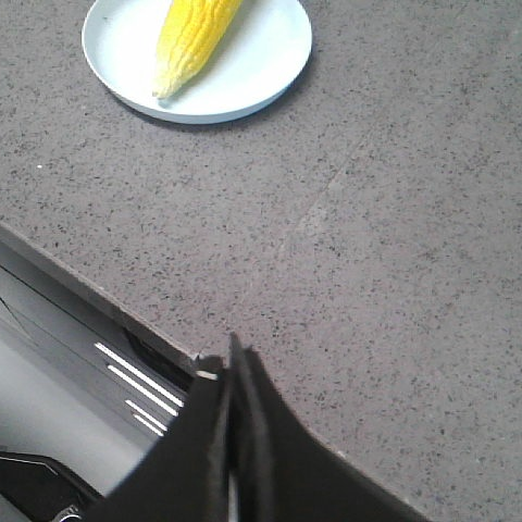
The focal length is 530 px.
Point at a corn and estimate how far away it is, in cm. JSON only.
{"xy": [196, 24], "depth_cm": 40.4}
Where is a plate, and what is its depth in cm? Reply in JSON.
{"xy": [263, 49], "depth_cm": 44.9}
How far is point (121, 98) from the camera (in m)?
0.41
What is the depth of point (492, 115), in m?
0.42
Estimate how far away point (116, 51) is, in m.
0.44
